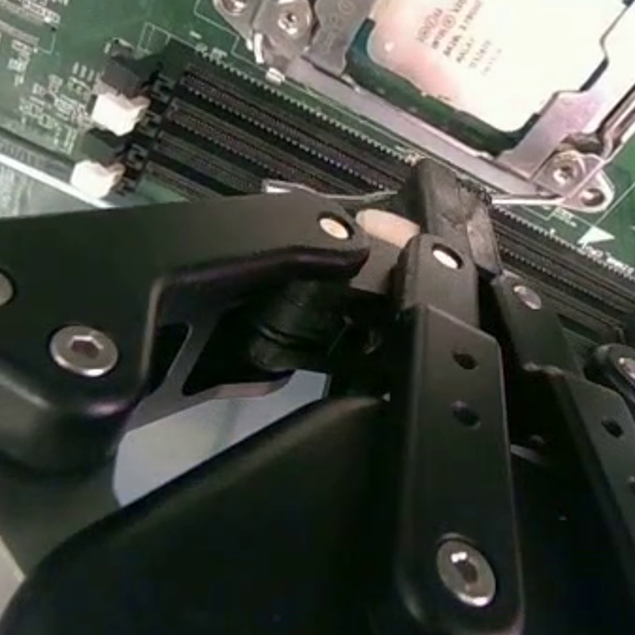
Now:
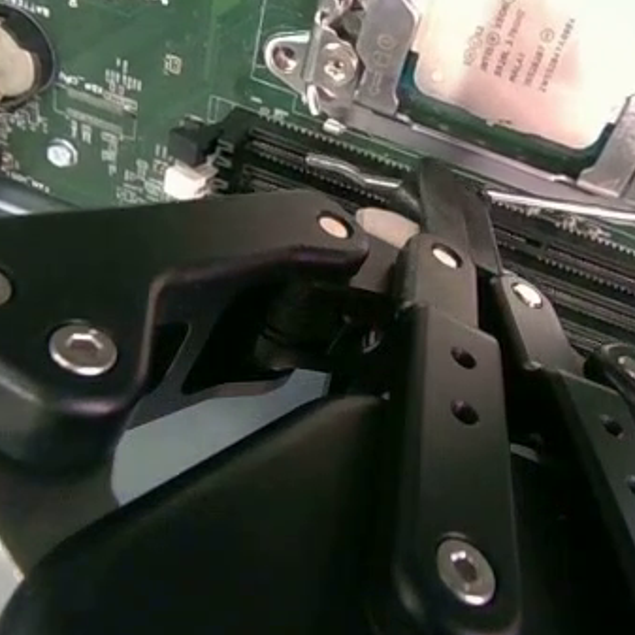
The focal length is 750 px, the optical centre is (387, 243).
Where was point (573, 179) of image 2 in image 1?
[493, 157]
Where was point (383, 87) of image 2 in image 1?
[334, 48]
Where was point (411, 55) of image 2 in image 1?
[368, 23]
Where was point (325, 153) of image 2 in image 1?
[259, 99]
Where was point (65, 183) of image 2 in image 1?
out of view
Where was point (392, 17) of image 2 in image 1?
out of view
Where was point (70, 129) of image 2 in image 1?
out of view
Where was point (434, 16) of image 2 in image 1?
out of view
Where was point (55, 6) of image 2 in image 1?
out of view
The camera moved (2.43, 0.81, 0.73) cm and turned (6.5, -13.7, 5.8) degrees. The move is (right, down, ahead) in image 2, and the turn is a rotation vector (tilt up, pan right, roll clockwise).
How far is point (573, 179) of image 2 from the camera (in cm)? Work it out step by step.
Match in image 1: (493, 157)
Lens distortion: small
With the camera's turn undone = (493, 157) rotated by (-6.5, 13.7, -5.8) degrees = (679, 220)
Disparity in x = 679 - 573 = 106 px
Pixels from centre = 679 - 387 = 292 px
Depth = (focal length * move right - pixels from centre * move ahead) / disparity = (750 * 2.43 - 292 * 0.73) / 106 = (1822.5 - 213.16) / 106 = 1609.34 / 106 = 15.2 cm
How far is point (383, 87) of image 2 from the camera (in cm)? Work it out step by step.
Match in image 1: (334, 48)
Lens distortion: small
With the camera's turn undone = (334, 48) rotated by (-6.5, 13.7, -5.8) degrees = (499, 133)
Disparity in x = 499 - 383 = 116 px
Pixels from centre = 499 - 387 = 112 px
Depth = (focal length * move right - pixels from centre * move ahead) / disparity = (750 * 2.43 - 112 * 0.73) / 116 = (1822.5 - 81.76) / 116 = 1740.74 / 116 = 15.0 cm
